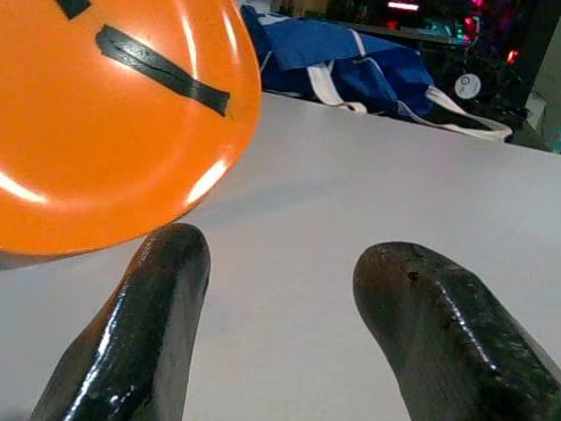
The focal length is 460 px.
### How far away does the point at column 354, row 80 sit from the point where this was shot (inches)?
33.8

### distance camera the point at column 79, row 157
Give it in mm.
240

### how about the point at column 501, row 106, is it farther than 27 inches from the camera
yes

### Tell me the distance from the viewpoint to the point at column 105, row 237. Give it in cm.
23.9

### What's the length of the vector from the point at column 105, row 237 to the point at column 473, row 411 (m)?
0.213

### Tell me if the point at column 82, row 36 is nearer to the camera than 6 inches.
no

